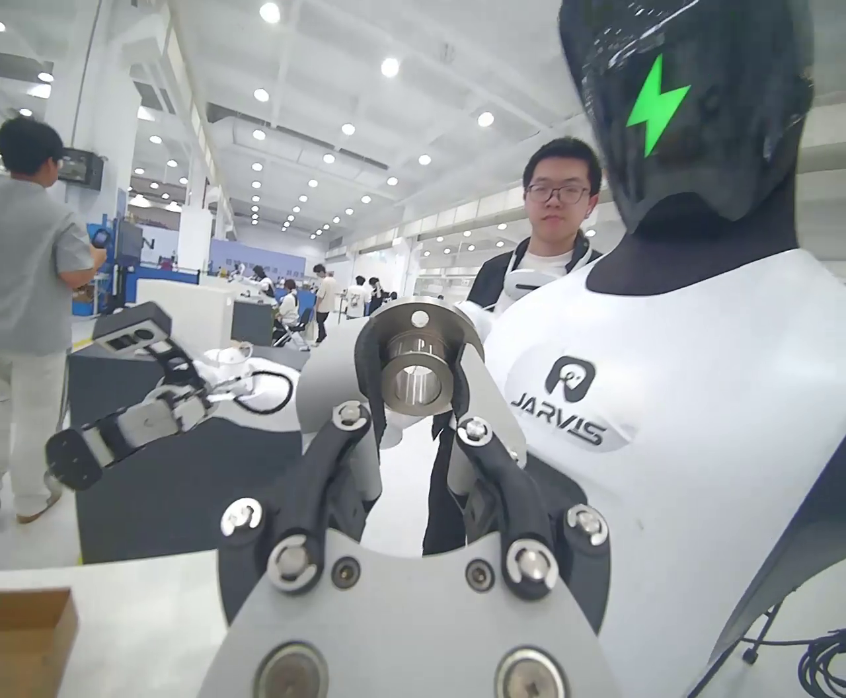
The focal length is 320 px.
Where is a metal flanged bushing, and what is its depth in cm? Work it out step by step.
Position in the image: (421, 335)
Edge pixels: (420, 297), (439, 413)
Apparent size = √((439 − 420)² + (413 − 297)²) = 118 px
Actual size ≈ 5.0 cm
Depth = focal length × actual size / apparent size = 320 × 5.0 / 118 = 13.6 cm
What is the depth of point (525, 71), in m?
4.575
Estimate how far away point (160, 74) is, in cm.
455.6
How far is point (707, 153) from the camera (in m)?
0.210
